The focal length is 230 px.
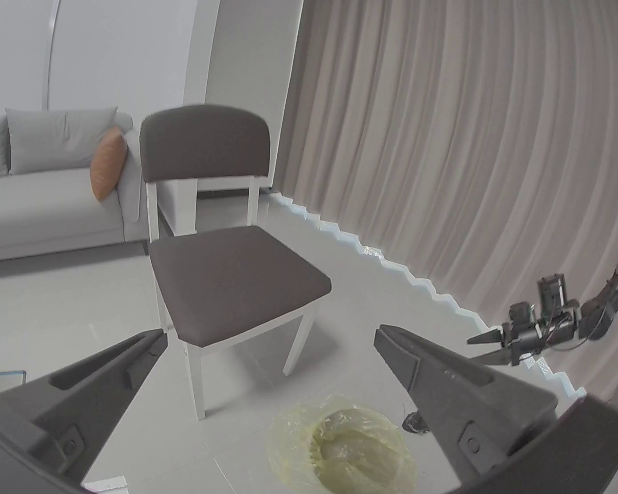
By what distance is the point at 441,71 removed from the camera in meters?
1.10

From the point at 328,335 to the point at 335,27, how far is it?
227.6cm

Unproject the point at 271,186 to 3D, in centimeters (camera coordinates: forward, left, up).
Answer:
(243.6, 40.2, 66.6)

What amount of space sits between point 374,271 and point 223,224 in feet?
3.70

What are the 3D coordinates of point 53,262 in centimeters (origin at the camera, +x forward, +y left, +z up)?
(75.4, 131.5, -13.2)

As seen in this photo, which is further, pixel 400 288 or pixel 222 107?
pixel 400 288

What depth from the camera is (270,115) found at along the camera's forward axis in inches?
77.95

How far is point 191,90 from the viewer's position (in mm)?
845

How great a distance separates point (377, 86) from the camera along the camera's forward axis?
1.43 m

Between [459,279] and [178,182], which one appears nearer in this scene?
[178,182]

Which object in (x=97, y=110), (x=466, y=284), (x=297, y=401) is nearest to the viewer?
(x=297, y=401)

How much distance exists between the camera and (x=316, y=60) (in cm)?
169.1

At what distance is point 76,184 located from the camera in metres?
0.71

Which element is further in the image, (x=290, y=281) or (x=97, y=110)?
(x=97, y=110)

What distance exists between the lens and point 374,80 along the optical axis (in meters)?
1.46

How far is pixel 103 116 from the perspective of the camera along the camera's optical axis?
0.88 metres

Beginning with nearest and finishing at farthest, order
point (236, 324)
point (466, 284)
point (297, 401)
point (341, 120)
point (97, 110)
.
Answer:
point (236, 324), point (297, 401), point (97, 110), point (466, 284), point (341, 120)

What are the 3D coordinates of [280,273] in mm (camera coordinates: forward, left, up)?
(560, 69, -65)

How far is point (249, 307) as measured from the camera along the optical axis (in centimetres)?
43.4

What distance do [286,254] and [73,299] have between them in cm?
96.5

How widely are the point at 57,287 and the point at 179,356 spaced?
0.71 metres

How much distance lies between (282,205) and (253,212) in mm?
1561

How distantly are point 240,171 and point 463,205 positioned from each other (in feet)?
4.44
